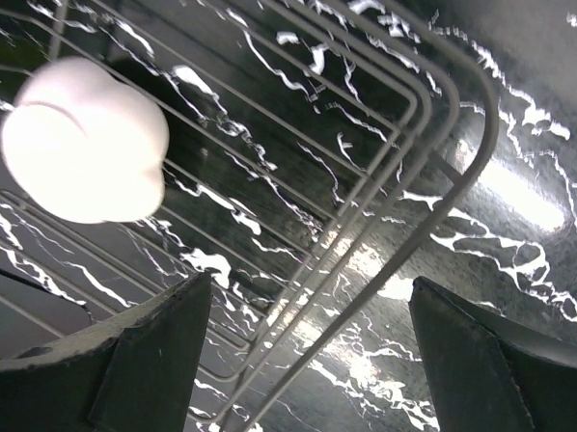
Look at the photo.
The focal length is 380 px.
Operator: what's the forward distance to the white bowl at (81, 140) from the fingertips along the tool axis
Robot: 82 mm in the pointing direction.
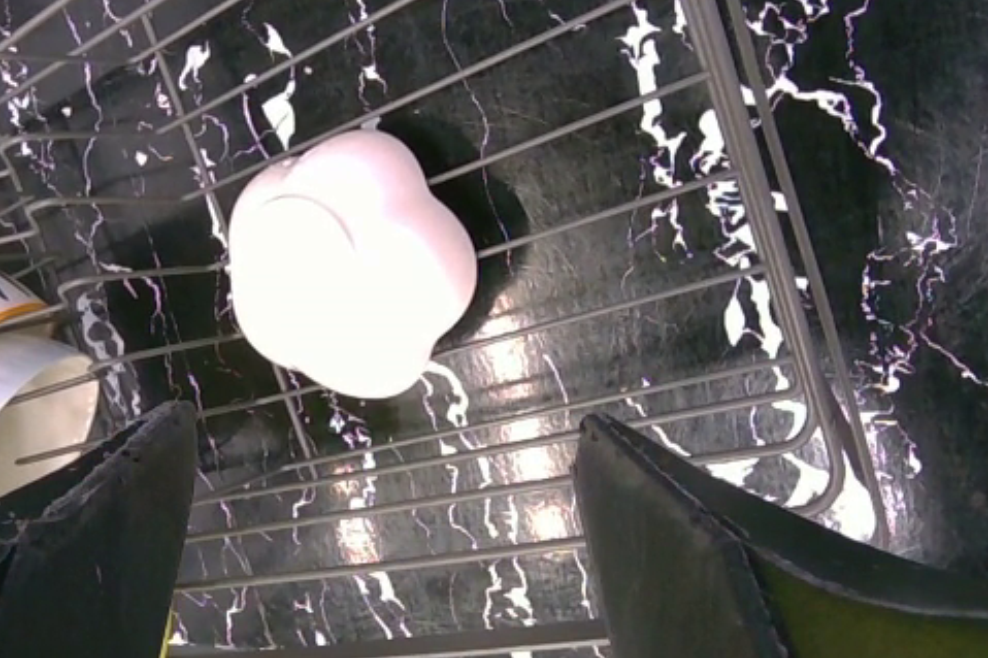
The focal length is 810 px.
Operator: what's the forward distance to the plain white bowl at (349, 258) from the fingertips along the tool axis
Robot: 104 mm in the pointing direction.
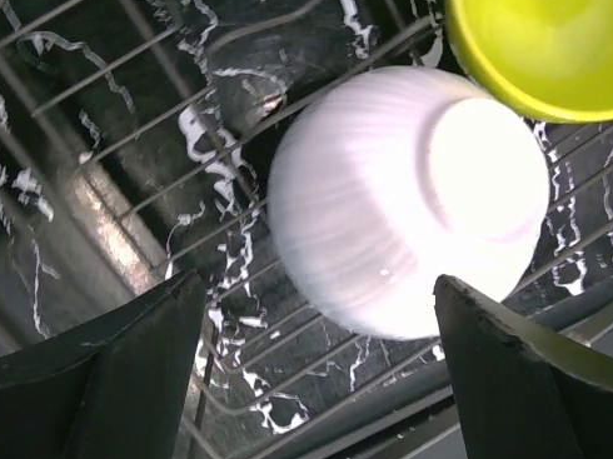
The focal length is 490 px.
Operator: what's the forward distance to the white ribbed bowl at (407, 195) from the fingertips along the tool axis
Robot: 27 mm in the pointing direction.
